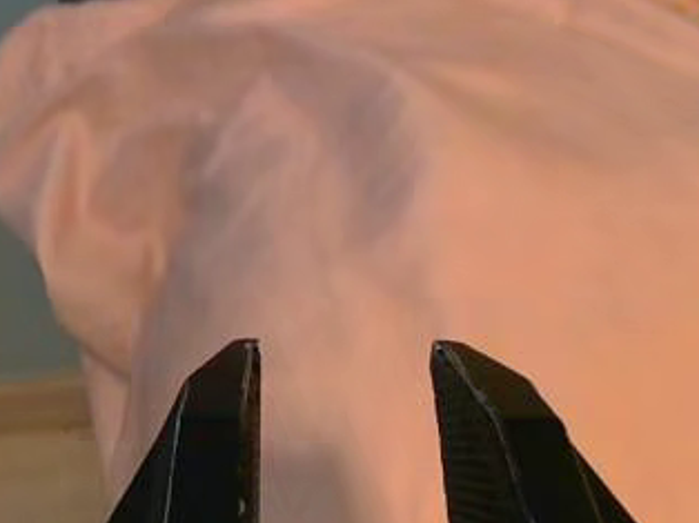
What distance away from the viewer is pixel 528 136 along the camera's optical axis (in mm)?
301

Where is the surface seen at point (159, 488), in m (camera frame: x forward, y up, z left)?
(0.080, -0.020, 0.017)

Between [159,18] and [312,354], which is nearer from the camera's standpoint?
[312,354]

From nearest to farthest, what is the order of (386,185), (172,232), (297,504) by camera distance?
(297,504) < (386,185) < (172,232)

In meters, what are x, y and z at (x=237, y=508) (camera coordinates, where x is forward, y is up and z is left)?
(0.078, -0.021, 0.010)

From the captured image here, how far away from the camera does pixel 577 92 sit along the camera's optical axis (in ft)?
1.061

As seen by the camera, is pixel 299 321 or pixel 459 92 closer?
pixel 299 321

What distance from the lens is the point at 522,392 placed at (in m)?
0.098

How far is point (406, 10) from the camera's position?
0.354 metres

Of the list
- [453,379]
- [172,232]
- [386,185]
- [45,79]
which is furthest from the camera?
[45,79]

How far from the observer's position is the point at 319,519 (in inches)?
9.12

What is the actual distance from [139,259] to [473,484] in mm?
291

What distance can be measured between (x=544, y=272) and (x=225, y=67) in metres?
0.154

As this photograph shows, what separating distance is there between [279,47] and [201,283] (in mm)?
100

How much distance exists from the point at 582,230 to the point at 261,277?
9.8 centimetres

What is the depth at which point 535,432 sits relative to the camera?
0.296ft

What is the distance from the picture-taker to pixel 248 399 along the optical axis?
9.6 centimetres

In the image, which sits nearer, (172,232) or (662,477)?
(662,477)

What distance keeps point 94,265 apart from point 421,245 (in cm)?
16.6

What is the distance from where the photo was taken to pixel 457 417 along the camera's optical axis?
0.346 feet

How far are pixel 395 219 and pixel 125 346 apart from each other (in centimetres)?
15.4

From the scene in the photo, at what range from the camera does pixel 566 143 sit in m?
0.302

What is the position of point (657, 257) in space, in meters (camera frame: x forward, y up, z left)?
(0.282, 0.001, -0.092)
